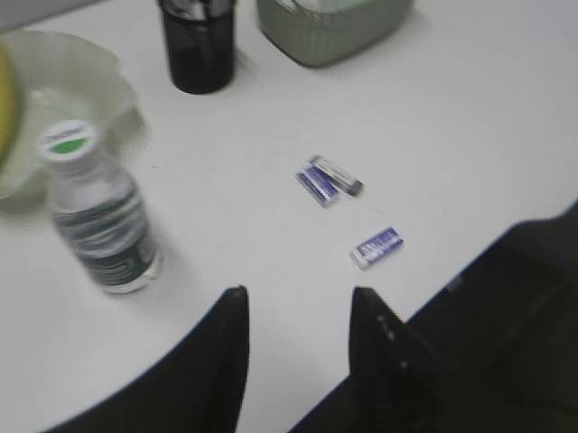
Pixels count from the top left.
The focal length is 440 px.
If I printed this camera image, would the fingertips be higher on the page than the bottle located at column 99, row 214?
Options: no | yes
no
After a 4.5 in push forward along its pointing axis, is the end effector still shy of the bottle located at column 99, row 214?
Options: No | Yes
Yes
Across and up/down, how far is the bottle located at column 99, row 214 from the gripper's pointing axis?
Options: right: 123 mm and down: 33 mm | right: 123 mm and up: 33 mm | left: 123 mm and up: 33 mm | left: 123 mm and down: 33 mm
left: 123 mm and down: 33 mm
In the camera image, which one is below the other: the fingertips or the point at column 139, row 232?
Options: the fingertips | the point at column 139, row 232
the fingertips
